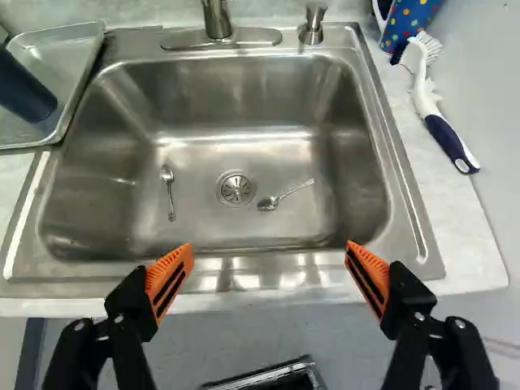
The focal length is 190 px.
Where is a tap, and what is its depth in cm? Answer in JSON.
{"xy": [218, 17], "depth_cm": 36.1}
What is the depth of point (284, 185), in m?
0.532
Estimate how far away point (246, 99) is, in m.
0.491
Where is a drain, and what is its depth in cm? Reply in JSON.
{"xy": [235, 189], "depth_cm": 53.5}
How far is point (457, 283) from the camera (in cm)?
25.5
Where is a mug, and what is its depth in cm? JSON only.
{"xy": [410, 23], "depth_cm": 34.2}
